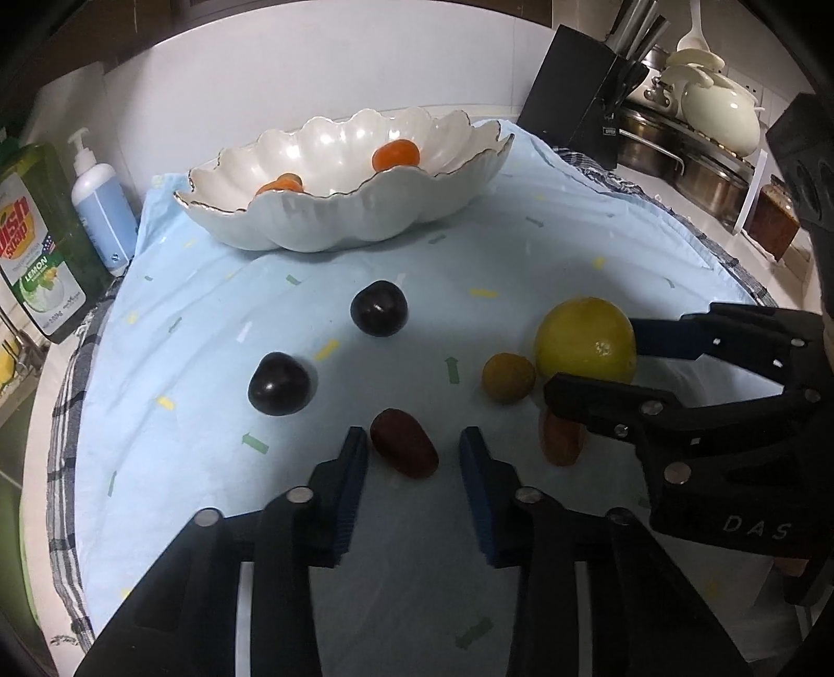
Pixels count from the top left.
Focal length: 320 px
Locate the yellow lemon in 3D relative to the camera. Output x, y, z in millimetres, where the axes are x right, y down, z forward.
(67, -6, 111)
